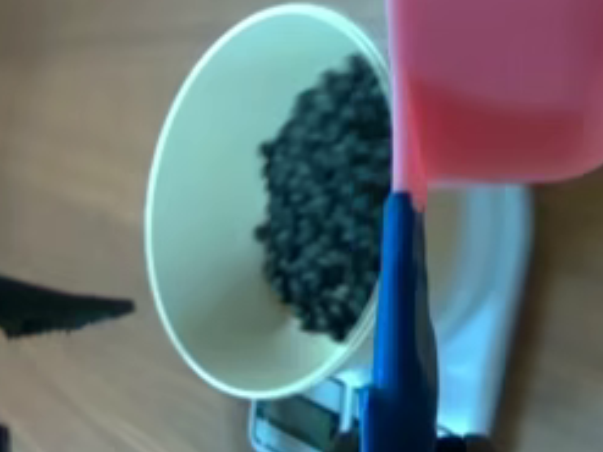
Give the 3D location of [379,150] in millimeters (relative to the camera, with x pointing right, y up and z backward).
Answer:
(36, 34, -353)

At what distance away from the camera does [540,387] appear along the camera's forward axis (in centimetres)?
35.0

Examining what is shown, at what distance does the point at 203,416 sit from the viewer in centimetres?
53.0

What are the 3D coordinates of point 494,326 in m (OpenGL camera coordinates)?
(0.087, -0.045, -0.348)

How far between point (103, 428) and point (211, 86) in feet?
1.061

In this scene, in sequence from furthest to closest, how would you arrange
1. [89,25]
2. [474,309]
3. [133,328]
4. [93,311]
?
[89,25]
[133,328]
[93,311]
[474,309]

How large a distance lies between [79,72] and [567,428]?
1.709 feet

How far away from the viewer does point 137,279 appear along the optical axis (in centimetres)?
60.1

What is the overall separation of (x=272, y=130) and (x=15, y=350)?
0.420 m

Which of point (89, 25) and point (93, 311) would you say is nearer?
point (93, 311)

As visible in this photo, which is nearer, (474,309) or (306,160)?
(474,309)

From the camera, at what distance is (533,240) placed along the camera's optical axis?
359mm

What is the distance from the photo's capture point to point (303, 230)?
1.289 ft

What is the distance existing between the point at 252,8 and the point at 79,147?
0.229 metres

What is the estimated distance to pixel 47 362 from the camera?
2.256 ft

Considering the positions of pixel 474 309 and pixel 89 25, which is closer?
pixel 474 309

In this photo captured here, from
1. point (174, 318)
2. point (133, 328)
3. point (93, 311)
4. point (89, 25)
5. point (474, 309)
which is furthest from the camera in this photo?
point (89, 25)

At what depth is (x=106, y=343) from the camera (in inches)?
24.57

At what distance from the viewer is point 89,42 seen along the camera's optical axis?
2.272ft

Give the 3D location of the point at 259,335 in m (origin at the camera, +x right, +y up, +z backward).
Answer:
(-0.018, -0.052, -0.393)

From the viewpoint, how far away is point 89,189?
2.186ft

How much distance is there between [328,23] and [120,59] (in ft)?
1.179

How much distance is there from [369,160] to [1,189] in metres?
0.533
